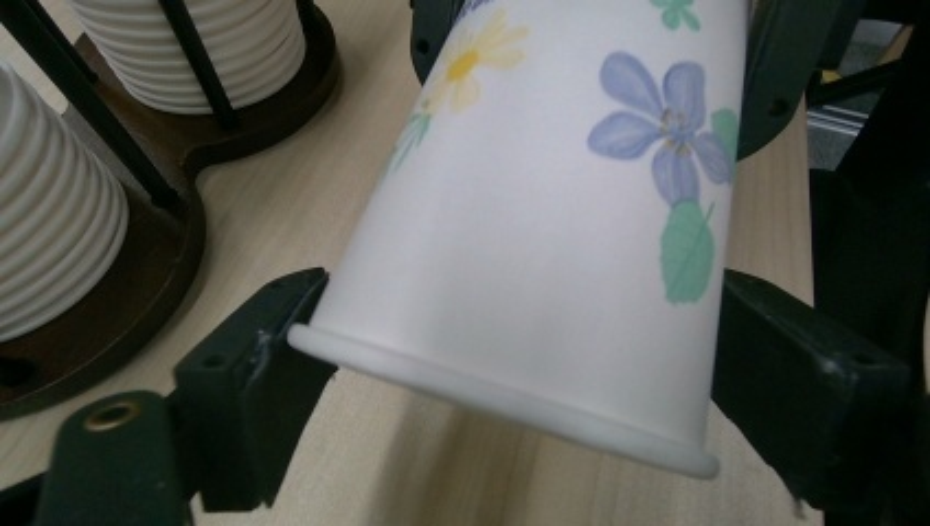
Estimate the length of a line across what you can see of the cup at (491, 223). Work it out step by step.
Actual size ≈ 4.7 cm
Edges: (364, 215), (727, 239)
Size in pixels = √((727 − 364)² + (239 − 215)²) = 364 px
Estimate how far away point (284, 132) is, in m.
0.190
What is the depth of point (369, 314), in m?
0.054
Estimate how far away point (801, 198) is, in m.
0.197
